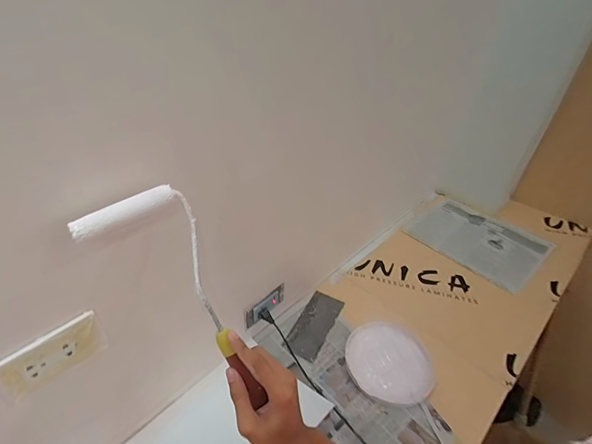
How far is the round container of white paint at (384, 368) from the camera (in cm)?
73.2
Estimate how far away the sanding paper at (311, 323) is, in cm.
81.7
